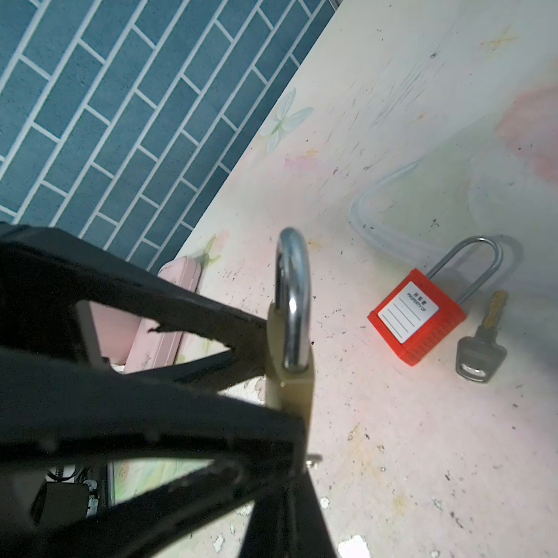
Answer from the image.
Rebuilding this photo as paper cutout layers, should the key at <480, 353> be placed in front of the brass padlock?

no

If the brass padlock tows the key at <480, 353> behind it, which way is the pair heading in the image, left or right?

left

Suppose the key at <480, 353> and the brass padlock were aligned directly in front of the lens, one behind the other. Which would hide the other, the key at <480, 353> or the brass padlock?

the brass padlock

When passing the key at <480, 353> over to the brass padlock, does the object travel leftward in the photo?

yes

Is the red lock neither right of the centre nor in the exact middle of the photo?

no

